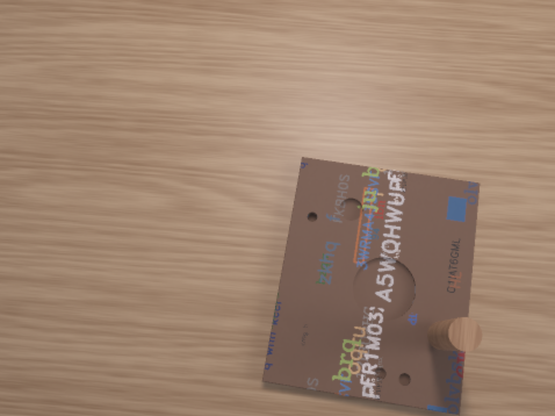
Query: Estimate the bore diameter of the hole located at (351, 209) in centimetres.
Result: 1.6
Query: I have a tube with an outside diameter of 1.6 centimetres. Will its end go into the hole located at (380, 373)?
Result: no
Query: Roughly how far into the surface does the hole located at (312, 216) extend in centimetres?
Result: 0.6
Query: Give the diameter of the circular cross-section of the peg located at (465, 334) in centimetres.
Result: 1.8
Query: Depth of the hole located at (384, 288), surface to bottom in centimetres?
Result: 0.3
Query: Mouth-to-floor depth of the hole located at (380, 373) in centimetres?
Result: 0.3
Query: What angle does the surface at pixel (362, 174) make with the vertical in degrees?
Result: 90
